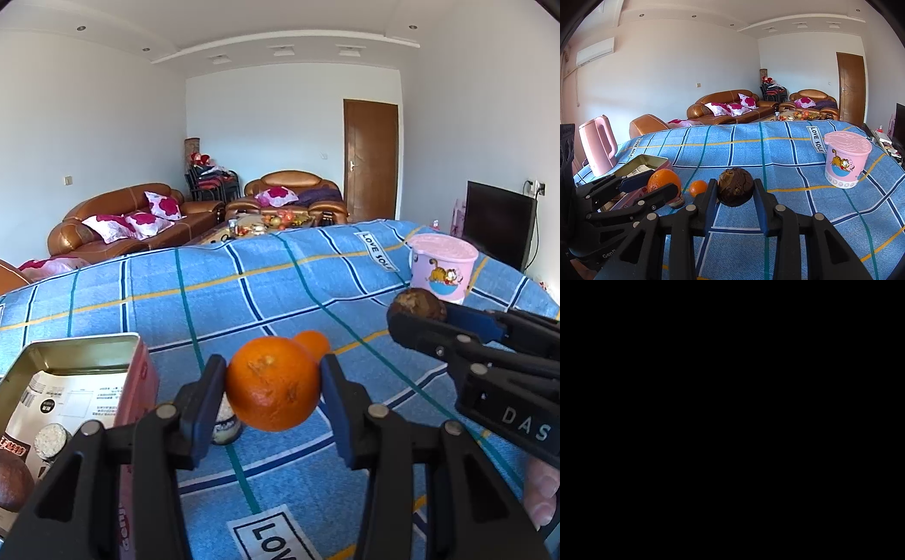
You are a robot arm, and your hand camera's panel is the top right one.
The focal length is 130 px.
Between the point at column 797, row 92 and the brown fruit at column 736, row 187, the nearer to the camera turns out to be the brown fruit at column 736, row 187.
Looking through the camera, the point at column 753, row 71 is about 361cm away.
The camera's distance to the point at column 735, row 242 comes out to 14cm.
Measured in 3D, the distance from the brown fruit at column 736, row 187 to the point at column 797, row 92 is 391cm.
